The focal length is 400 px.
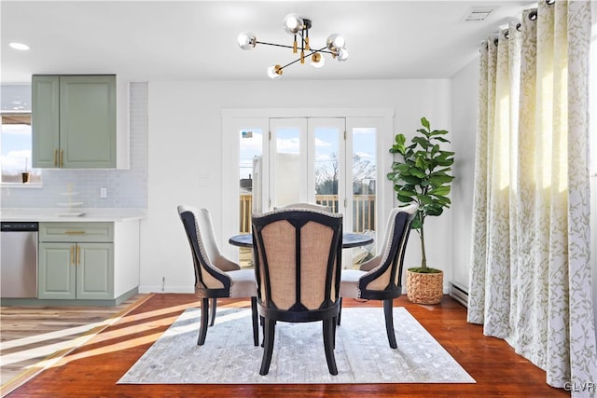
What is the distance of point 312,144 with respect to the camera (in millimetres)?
4566

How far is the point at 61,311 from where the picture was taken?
380cm

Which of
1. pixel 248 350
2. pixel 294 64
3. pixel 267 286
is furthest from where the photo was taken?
pixel 294 64

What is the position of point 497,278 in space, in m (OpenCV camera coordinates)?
(1.51, 0.60, 3.01)

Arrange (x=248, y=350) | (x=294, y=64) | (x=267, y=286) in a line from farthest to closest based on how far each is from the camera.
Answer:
(x=294, y=64) → (x=248, y=350) → (x=267, y=286)

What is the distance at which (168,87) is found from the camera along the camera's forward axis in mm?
4613

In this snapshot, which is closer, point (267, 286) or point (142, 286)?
point (267, 286)

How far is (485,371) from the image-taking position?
248 cm

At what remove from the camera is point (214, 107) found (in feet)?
15.1

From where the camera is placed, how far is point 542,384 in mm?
2314

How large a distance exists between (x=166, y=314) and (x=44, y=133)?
248cm

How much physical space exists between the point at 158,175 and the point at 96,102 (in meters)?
1.01

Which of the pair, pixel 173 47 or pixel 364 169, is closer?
pixel 173 47

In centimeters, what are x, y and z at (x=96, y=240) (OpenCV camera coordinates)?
(-203, 41, 399)

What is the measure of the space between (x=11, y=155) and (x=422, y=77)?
4904 mm

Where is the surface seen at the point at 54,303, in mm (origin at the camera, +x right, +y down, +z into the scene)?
(-2463, 1055, 4008)

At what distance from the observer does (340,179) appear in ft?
15.0

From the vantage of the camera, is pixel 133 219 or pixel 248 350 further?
pixel 133 219

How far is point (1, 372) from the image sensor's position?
2.48 m

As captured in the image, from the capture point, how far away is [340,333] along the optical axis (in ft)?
10.3

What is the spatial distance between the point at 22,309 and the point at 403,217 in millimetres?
3740

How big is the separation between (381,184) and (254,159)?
149cm

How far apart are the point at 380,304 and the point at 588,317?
2.06 meters
